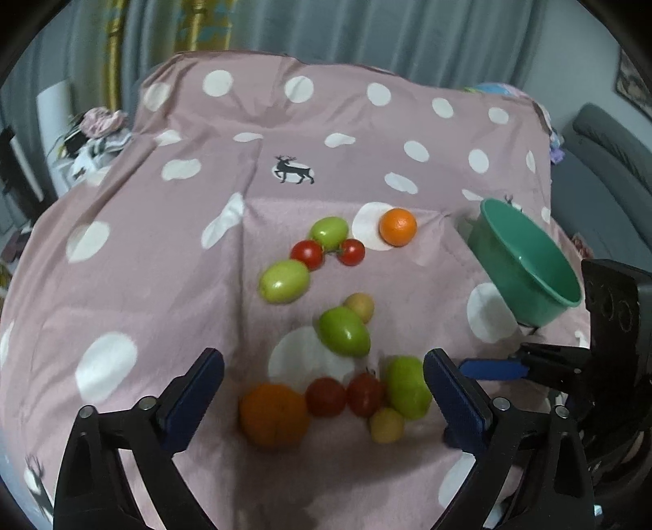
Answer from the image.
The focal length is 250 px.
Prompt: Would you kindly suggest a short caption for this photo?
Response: Colourful produce on a polka-dot cloth

Prompt: What's the depth of the pink spotted cloth near (162,253) in this frame?
Response: Around 227 mm.

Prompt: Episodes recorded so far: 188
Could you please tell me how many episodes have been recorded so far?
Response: 188 episodes

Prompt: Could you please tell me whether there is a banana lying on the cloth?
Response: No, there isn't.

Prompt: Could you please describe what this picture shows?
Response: Green, red, orange and yellowish fruit-like items lie on a pink cloth with white spots, with a green bowl tipped on its side to the right and dark gripper jaws in the foreground.

Prompt: How far does the green fruit near (408,387) lie from the point of view of this shot?
Response: 157 mm.

